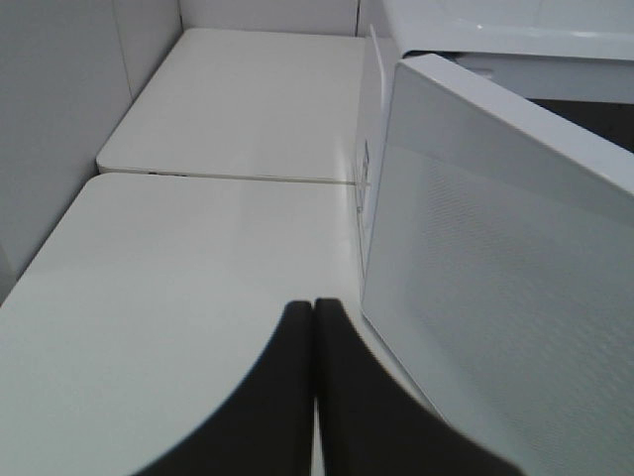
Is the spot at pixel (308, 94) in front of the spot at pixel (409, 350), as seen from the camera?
no
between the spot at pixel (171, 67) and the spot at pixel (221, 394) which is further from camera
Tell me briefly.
Looks like the spot at pixel (171, 67).
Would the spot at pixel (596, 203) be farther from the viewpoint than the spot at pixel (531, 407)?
no
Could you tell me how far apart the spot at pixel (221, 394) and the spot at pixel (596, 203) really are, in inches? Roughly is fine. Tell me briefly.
Somewhere around 12 inches.
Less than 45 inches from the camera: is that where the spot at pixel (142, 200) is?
yes
